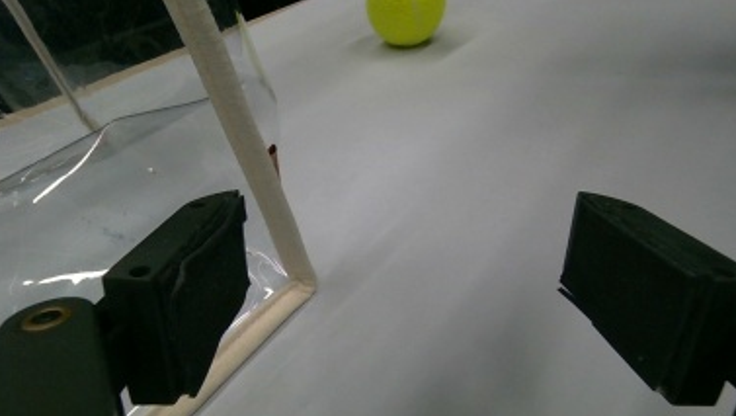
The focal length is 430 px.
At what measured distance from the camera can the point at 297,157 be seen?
0.26 m

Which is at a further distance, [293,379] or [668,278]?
[293,379]

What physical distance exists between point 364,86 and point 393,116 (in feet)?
0.18

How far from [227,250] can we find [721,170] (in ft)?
0.78

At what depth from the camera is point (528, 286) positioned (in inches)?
6.57

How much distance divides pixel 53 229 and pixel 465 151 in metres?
0.23

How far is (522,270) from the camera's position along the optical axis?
0.17 metres

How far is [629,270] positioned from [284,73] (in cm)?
34.0

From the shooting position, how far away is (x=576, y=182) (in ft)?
0.70

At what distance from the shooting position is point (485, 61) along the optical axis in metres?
0.34

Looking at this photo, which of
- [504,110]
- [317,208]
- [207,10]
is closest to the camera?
[207,10]

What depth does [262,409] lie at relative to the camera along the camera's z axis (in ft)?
0.46

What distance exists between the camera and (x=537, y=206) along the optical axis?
202mm

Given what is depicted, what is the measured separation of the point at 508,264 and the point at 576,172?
78 millimetres

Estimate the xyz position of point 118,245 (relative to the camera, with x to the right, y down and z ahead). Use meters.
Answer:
(-0.126, 0.019, 0.215)

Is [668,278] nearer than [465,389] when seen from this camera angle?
Yes

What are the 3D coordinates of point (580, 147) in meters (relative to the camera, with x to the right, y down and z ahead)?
(0.119, -0.034, 0.235)

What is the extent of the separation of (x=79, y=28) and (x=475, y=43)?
1.729 ft

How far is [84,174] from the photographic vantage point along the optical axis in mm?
274

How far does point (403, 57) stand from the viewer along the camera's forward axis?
36.7 cm

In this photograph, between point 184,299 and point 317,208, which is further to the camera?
point 317,208

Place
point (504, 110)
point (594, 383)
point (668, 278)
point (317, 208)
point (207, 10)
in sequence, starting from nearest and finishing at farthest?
point (668, 278)
point (207, 10)
point (594, 383)
point (317, 208)
point (504, 110)

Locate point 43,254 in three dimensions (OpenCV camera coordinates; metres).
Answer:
(-0.165, 0.024, 0.217)
